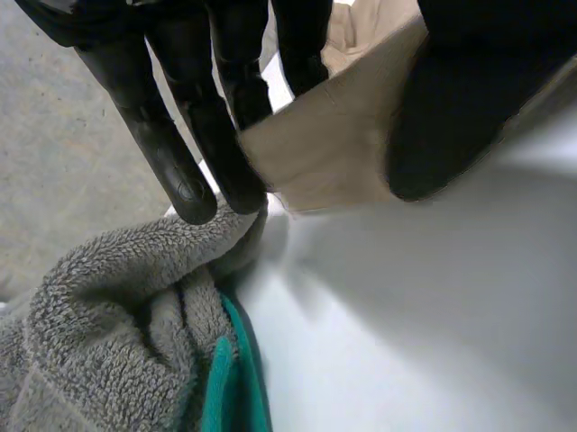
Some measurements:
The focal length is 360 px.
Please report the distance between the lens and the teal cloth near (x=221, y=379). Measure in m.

approximately 0.145m

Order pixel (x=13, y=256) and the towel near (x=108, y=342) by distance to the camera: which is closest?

the towel near (x=108, y=342)

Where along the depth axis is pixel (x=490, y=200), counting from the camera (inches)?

approximately 5.1in

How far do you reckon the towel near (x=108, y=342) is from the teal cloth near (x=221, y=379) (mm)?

approximately 47mm

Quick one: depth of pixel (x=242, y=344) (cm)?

approximately 17.1cm

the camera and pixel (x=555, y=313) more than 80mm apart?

yes

